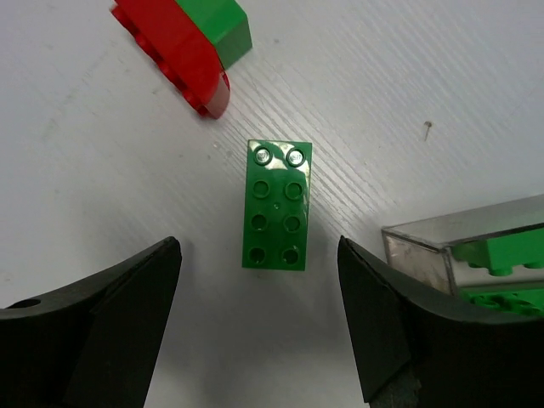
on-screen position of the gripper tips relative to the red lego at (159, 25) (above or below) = below
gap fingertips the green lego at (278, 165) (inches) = 1.6
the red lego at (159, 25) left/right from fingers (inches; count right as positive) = -1.6
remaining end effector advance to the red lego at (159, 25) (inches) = 2.5
